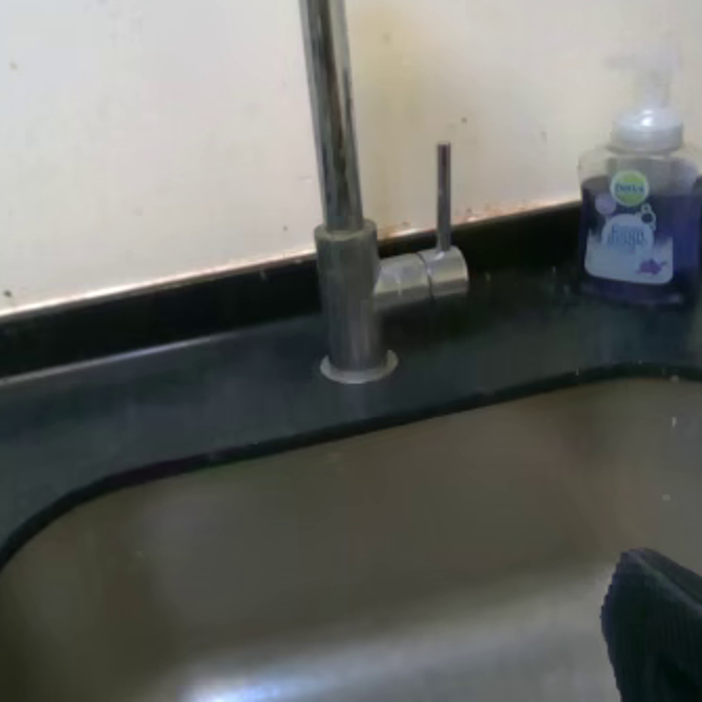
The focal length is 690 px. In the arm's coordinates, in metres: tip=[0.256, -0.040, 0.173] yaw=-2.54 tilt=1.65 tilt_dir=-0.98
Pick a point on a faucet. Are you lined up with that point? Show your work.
Faucet: pixel (327, 158)
Spot straight below the gripper: below the picture
Error right in the picture ≈ 0.003 m
Error up in the picture ≈ 0.229 m
Picture right, in the arm's axes = (cos(yaw), sin(yaw)) = (cos(-2.54), sin(-2.54)) = (-0.824, -0.566)
Picture up, in the arm's axes = (-sin(yaw), cos(yaw)) = (0.566, -0.824)
Move = error right × picture right + error up × picture up = 0.003 × (-0.824, -0.566) + 0.229 × (0.566, -0.824) = (0.127, -0.190) m
New position = tip + move = (0.256, -0.040) + (0.127, -0.190) = (0.383, -0.230) m
Length of the move = √(0.127² + (-0.190)²) = 0.229 m
Lined up (within 0.02 m)? 0.229 ≥ 0.02, so no
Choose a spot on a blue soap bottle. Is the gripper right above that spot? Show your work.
Blue soap bottle: pixel (646, 212)
Spot straight below the gripper: below the picture
Error right in the picture ≈ 0.150 m
Error up in the picture ≈ 0.256 m
Picture right, in the arm's axes = (cos(yaw), sin(yaw)) = (cos(-2.54), sin(-2.54)) = (-0.824, -0.566)
Picture up, in the arm's axes = (-sin(yaw), cos(yaw)) = (0.566, -0.824)
Move = error right × picture right + error up × picture up = 0.150 × (-0.824, -0.566) + 0.256 × (0.566, -0.824) = (0.021, -0.296) m
New position = tip + move = (0.256, -0.040) + (0.021, -0.296) = (0.277, -0.336) m
Length of the move = √(0.021² + (-0.296)²) = 0.297 m
Lined up (within 0.02 m)? 0.297 ≥ 0.02, so no
